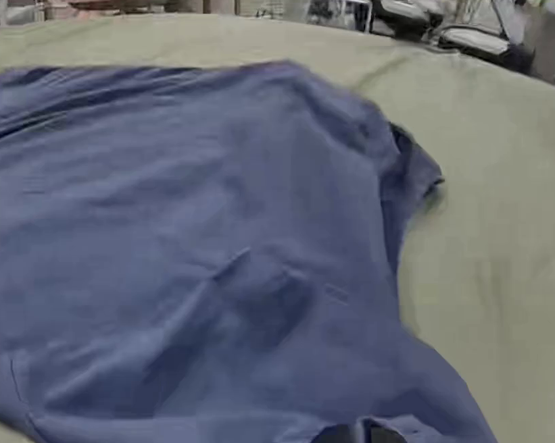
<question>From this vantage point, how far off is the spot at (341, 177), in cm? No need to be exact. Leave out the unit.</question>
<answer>26</answer>
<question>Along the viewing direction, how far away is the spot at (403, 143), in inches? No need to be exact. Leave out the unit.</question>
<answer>13</answer>
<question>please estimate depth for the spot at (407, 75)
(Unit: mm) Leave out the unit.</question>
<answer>580</answer>
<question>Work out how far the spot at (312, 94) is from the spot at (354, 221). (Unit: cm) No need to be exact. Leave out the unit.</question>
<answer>18</answer>
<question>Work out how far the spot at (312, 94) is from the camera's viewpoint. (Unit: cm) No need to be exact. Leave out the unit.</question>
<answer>35</answer>
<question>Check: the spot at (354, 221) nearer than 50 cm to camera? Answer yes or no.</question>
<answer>yes</answer>
